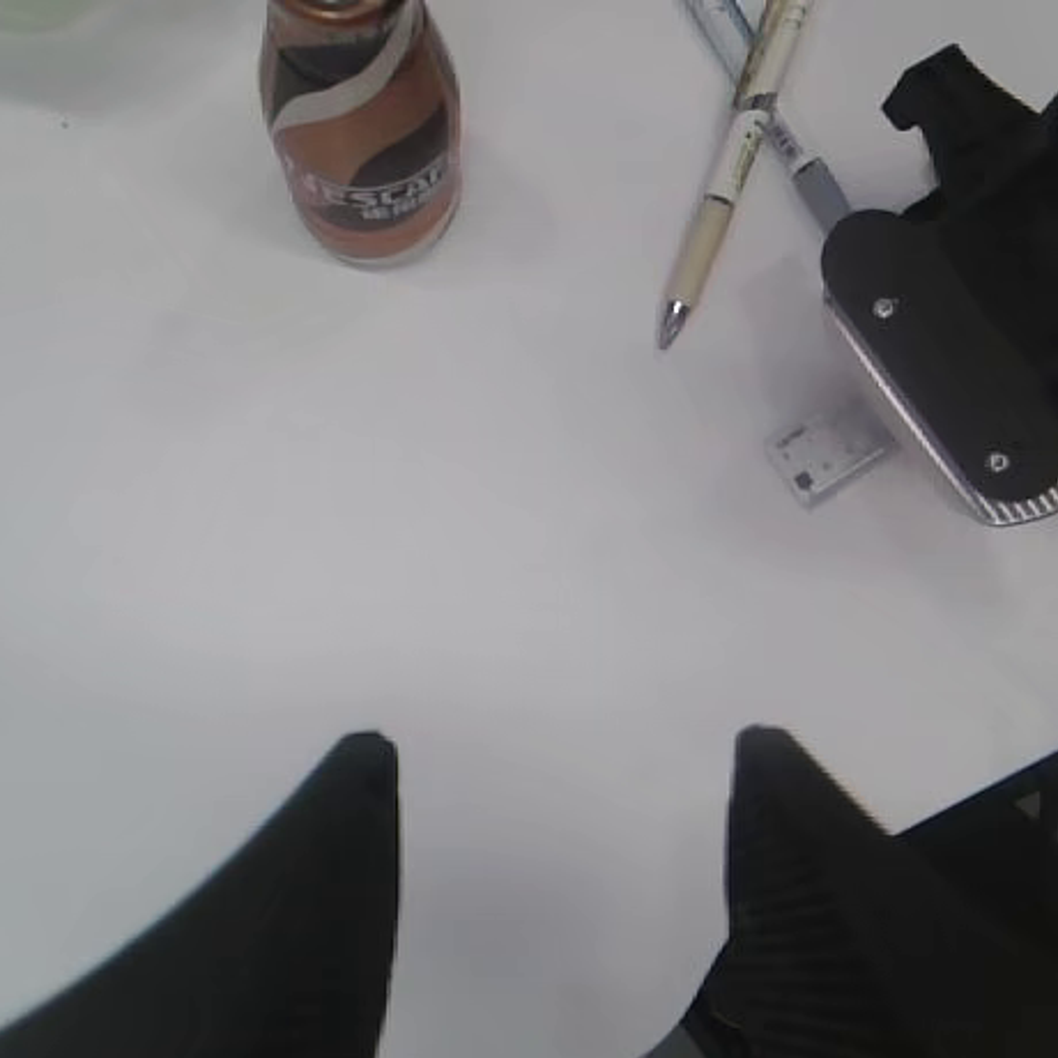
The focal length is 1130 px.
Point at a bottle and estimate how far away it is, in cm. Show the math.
Position in the image: (362, 97)
Opposite edges: (272, 132), (458, 132)
Size in the image = 458 − 272 = 186 px
True size ≈ 5.3 cm
Depth = focal length × true size / size in the image = 1130 × 5.3 / 186 = 32.2 cm
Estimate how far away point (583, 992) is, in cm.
37.2
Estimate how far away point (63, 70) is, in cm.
40.4
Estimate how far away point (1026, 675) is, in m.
0.397
